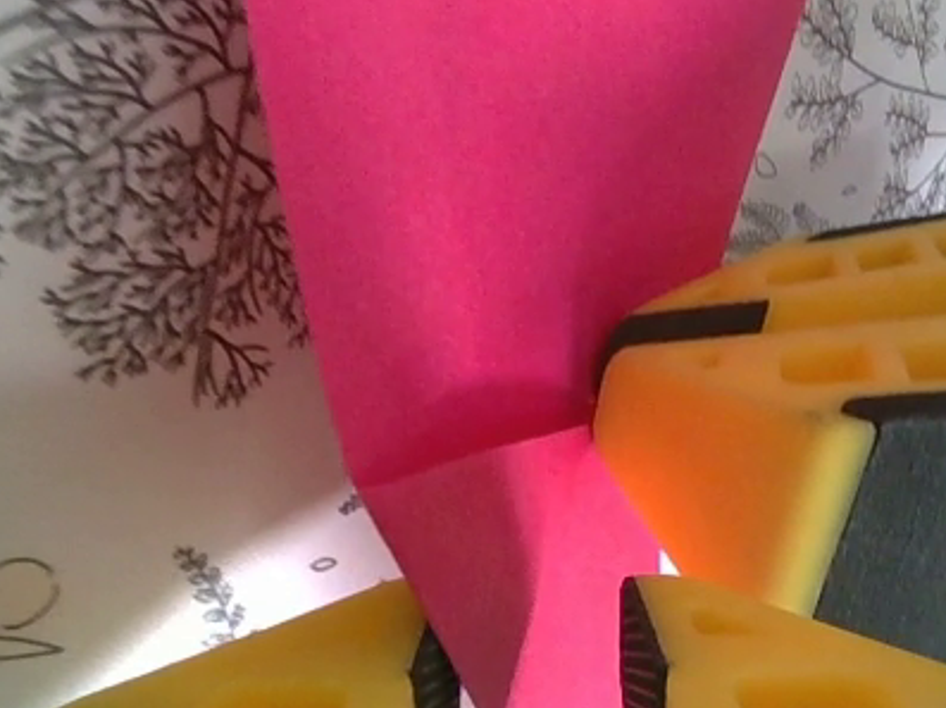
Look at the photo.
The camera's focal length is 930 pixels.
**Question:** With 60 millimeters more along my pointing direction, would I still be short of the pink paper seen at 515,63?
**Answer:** No

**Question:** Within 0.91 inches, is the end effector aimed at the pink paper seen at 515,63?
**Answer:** No

